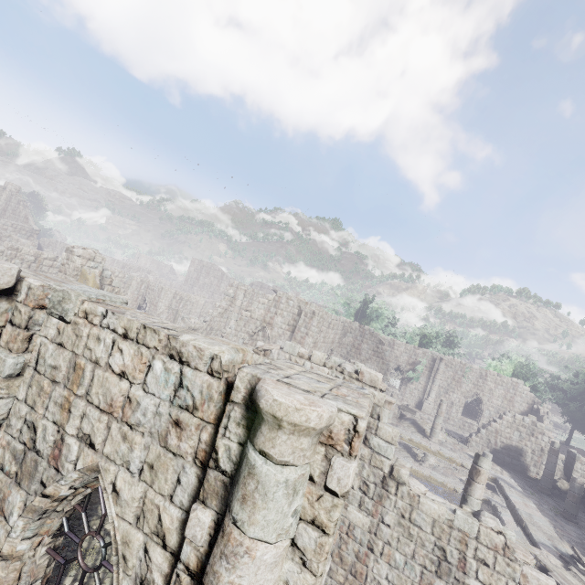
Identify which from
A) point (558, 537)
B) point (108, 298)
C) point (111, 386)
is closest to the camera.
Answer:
point (111, 386)

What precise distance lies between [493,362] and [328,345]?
20.9 metres

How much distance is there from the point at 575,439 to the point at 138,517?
3469 inches

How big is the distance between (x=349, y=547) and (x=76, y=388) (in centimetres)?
863

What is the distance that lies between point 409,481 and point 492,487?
14.6 m

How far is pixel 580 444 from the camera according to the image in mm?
60750

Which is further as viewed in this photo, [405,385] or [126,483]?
[405,385]

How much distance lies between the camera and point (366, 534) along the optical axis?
819 cm

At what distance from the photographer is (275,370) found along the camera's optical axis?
319 cm

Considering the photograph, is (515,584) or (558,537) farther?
(558,537)

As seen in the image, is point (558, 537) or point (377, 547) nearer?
point (377, 547)

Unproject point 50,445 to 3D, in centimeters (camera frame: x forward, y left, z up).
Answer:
(390, 323, -204)

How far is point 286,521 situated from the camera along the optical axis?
7.94 ft

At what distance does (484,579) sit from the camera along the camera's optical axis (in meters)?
7.15

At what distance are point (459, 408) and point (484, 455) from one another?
12679 millimetres

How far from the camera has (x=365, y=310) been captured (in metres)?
40.7

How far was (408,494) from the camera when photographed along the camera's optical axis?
8.02 metres

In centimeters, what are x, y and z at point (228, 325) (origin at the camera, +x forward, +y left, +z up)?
(2769, 610, -316)

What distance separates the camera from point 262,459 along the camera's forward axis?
2.44 meters

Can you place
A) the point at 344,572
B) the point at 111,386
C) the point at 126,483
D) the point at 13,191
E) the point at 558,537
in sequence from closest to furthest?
the point at 126,483 → the point at 111,386 → the point at 344,572 → the point at 558,537 → the point at 13,191

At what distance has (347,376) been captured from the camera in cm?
915

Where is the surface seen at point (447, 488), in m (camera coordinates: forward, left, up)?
(15.47, -8.19, -10.37)

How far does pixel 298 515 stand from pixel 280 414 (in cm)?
95
